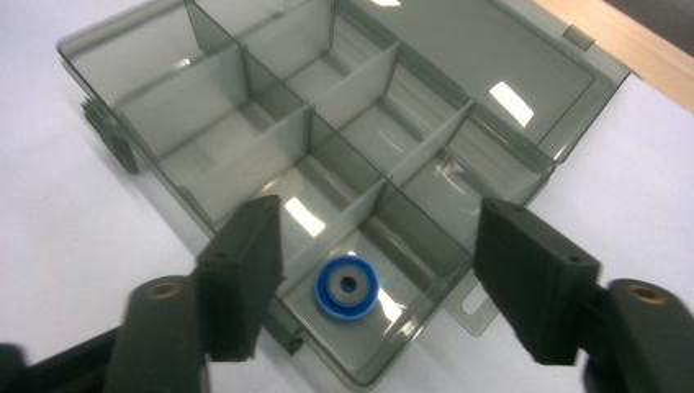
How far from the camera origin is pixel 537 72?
235 mm

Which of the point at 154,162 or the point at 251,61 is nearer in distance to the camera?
the point at 154,162

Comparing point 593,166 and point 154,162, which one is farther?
point 593,166

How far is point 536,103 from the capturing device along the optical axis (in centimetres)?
22.4

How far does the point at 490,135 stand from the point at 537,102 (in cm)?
7.6

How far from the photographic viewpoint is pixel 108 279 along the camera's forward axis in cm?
15.7

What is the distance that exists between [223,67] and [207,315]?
13.7 cm

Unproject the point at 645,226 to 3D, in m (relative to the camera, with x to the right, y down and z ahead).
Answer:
(0.170, 0.017, 0.200)

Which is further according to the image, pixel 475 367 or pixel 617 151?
pixel 617 151

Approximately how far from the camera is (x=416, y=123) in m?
0.21

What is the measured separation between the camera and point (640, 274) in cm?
18.8

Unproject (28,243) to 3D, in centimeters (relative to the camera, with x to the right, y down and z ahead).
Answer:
(-14.4, 2.1, 16.0)

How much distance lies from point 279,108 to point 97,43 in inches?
3.45

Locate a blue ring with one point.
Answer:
(344, 287)

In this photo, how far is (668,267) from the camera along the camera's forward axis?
19.1cm

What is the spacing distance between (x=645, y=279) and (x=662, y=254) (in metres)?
0.02

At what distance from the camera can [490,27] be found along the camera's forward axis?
24.9 cm

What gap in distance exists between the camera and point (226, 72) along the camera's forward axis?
17.3cm
